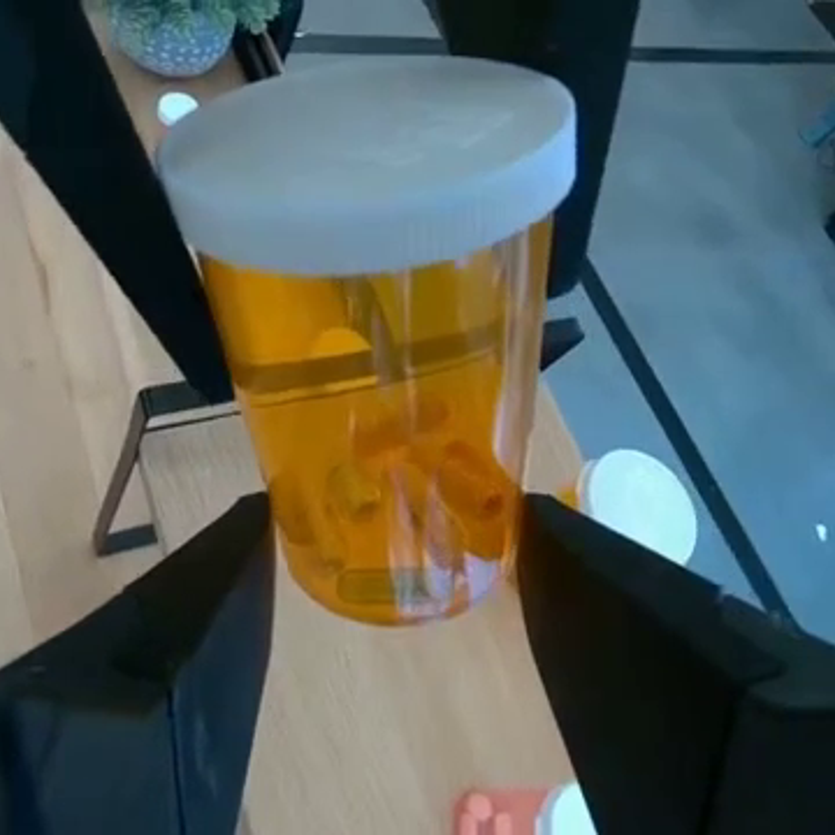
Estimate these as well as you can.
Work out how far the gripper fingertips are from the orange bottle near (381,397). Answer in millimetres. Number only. 33
